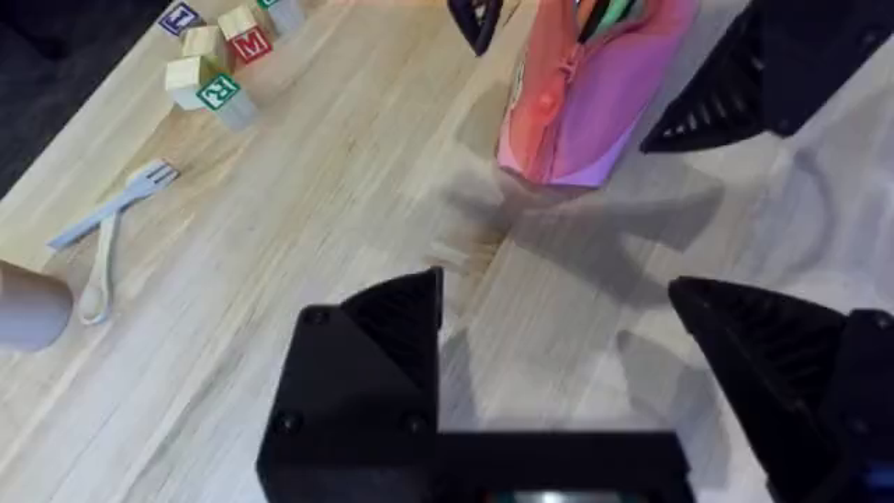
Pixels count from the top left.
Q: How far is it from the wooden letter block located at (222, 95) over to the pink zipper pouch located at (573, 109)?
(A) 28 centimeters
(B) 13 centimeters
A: (A)
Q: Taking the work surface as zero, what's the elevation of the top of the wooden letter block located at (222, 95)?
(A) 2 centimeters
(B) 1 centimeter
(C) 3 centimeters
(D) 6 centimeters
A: (C)
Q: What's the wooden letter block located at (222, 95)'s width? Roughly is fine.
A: 3 centimeters
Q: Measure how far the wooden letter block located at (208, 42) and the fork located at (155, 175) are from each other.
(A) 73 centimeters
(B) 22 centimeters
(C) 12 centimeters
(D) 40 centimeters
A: (C)
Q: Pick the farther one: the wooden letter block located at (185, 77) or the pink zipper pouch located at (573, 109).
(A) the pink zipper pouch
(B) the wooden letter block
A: (B)
